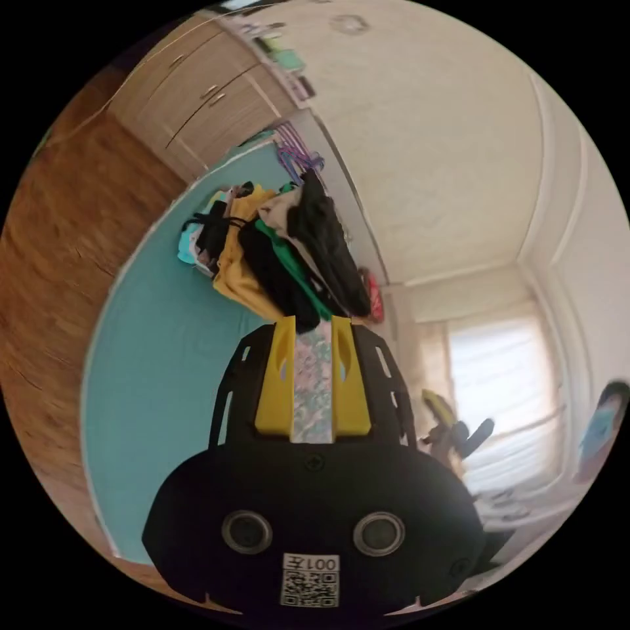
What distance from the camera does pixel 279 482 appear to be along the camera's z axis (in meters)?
0.041

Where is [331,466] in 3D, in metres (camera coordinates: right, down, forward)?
(0.004, 0.044, 0.045)

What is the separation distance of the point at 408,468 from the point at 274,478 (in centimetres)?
4.1

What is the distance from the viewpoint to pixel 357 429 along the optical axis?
62 millimetres

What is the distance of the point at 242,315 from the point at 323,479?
0.444 metres

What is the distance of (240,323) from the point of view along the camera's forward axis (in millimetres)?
429

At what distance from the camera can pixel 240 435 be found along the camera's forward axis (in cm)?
5.8

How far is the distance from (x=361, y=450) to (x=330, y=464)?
1.1cm

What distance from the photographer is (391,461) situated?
45mm

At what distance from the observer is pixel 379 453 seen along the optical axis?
0.048 metres

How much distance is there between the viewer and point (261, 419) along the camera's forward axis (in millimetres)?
64

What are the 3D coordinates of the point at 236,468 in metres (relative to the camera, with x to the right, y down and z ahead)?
(-0.025, 0.046, 0.043)

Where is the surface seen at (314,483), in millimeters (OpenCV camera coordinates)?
(-1, 47, 41)

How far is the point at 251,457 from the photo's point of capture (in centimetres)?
4.7

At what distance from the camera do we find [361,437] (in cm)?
6.1
